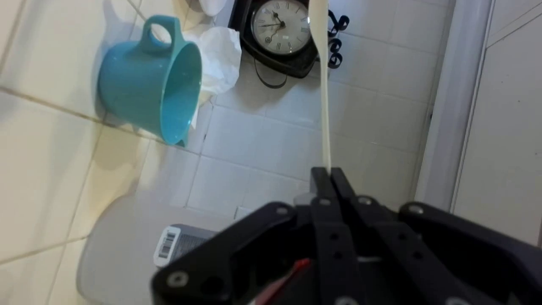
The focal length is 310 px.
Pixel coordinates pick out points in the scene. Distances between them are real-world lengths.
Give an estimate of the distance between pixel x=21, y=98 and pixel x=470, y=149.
Just about 23.7 inches.
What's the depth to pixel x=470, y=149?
21.0 inches or so.
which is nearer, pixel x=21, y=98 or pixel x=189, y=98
I'd say pixel x=21, y=98.
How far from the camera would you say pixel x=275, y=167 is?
26.9 inches, roughly.
